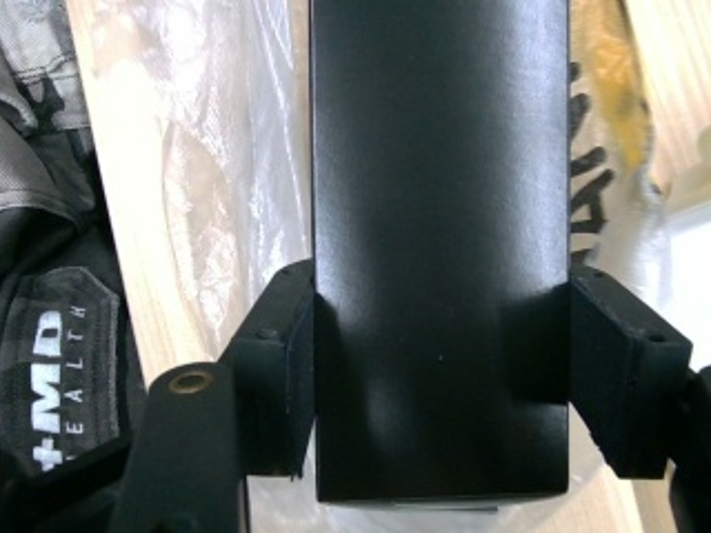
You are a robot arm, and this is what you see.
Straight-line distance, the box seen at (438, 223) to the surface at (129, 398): 0.22 m.
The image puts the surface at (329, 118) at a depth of 0.09 m.
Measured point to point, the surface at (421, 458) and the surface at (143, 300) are 0.17 m apart.
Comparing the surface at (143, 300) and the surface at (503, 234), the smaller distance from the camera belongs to the surface at (503, 234).
